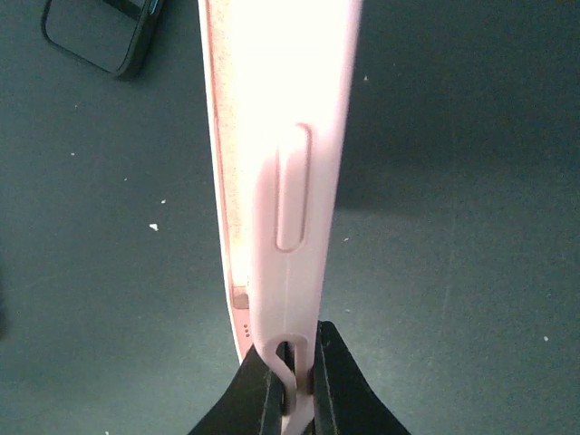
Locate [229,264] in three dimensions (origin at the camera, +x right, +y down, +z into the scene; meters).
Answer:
(-0.021, 0.017, 0.130)

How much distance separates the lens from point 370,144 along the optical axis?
183 mm

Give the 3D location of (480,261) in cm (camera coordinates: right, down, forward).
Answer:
(9.6, 2.1, 17.3)

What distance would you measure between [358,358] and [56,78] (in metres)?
0.265

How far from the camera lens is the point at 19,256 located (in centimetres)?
26.5

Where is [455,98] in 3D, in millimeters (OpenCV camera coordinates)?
(81, -58, 169)

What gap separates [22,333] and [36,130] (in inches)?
6.19

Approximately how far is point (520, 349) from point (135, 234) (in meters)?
0.228

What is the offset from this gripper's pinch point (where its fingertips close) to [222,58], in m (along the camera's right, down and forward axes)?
(-0.021, -0.078, 0.003)

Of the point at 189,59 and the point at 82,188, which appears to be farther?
the point at 82,188

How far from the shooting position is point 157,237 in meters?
0.227

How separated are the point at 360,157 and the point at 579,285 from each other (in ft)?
0.387

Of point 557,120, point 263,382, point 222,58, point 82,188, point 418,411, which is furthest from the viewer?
point 82,188

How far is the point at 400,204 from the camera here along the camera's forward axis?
18.2 cm

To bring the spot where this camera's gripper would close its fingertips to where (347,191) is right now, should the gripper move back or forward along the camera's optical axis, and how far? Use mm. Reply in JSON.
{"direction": "forward", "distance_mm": 93}

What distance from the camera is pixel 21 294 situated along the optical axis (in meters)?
0.269

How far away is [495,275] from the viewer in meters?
0.172

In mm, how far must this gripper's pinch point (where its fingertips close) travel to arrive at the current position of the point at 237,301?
45

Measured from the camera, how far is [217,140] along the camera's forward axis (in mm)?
111

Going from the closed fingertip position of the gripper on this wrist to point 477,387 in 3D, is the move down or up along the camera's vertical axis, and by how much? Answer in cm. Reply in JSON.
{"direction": "down", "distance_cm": 5.3}

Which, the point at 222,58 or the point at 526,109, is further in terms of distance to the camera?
the point at 526,109

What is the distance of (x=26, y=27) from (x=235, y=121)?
23.5 centimetres

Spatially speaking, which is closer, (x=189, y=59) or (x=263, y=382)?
(x=263, y=382)

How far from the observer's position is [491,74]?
0.164m

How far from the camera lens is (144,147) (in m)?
0.223

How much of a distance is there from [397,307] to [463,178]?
7.4cm

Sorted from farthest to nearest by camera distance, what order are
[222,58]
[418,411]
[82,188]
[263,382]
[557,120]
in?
[82,188] → [418,411] → [557,120] → [222,58] → [263,382]
